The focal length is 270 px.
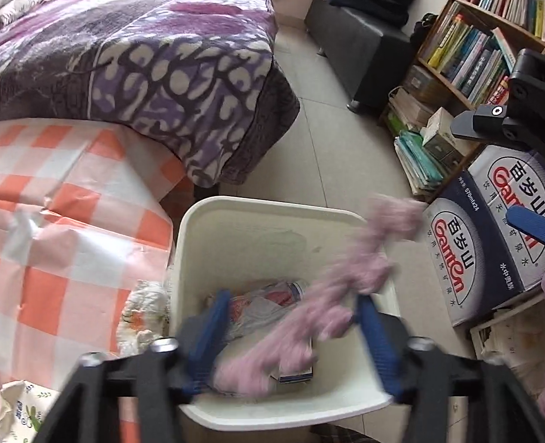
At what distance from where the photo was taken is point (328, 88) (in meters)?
1.12

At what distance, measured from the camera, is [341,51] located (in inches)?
41.92

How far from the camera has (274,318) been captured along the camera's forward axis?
397mm

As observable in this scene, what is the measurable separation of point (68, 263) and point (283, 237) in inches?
9.72

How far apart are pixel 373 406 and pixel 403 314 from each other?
1.392 ft

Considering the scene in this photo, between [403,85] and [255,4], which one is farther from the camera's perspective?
[403,85]

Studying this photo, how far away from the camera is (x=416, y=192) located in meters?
0.72

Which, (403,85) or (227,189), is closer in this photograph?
(227,189)

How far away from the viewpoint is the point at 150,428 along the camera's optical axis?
0.135ft

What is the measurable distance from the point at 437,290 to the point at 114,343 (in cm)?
72.4

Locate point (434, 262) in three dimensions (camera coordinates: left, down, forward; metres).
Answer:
(-0.458, 0.114, 0.646)

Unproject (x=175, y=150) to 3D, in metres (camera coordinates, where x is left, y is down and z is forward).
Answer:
(0.164, -0.118, 0.411)

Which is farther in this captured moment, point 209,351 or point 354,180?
point 354,180

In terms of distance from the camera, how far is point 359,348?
29.0cm

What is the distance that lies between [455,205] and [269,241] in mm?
555

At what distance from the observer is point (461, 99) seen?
0.57 metres

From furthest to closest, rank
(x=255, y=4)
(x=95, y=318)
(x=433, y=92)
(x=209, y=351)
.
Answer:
(x=433, y=92) → (x=255, y=4) → (x=95, y=318) → (x=209, y=351)

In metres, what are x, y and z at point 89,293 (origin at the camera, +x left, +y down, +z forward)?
(0.163, 0.061, 0.186)

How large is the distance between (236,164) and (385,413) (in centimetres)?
56.5

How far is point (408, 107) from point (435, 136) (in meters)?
0.25

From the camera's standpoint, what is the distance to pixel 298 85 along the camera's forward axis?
106.0cm

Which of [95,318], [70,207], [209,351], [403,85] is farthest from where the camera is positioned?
[403,85]

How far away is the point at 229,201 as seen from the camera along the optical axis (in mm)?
275
